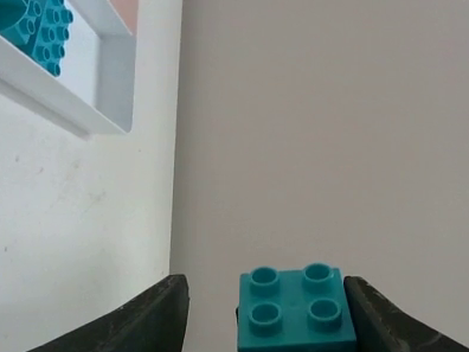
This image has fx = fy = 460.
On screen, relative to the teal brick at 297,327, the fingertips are higher.
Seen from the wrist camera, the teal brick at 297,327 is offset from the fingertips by 8 mm to the right.
